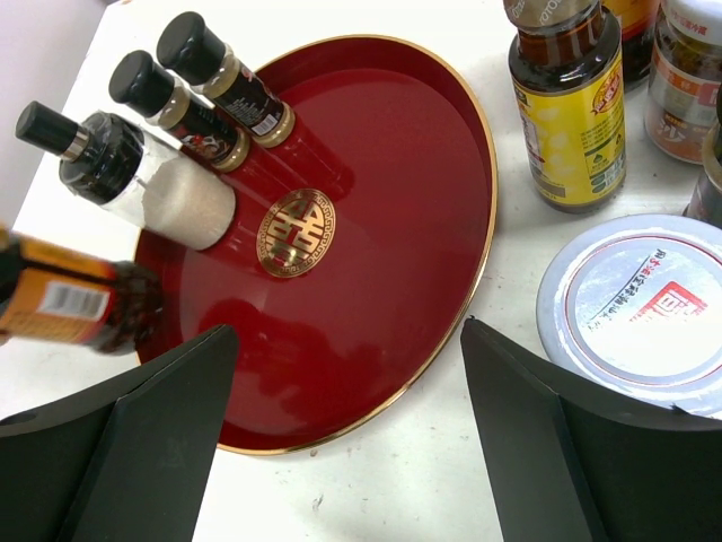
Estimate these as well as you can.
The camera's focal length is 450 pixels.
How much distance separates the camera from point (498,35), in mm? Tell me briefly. Point (498,35) appears at a camera distance of 297 mm.
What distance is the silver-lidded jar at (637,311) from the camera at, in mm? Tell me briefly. The silver-lidded jar at (637,311) lies at roughly 128 mm from the camera.
